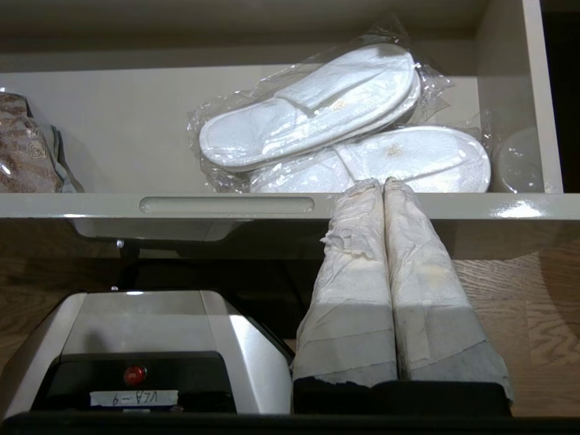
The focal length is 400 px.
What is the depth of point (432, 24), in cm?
51.5
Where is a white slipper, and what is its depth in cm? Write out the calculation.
Location: (335, 103)
Opposite edges: (206, 157), (413, 68)
Span in the image = √((413 - 206)² + (157 - 68)²) = 225 px
Actual span ≈ 26.1 cm
Distance = focal length × actual span / span in the image = 400 × 26.1 / 225 = 46.4 cm
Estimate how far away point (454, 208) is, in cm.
26.9
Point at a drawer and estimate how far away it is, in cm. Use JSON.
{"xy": [115, 62], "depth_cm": 53.6}
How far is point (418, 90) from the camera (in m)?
0.459
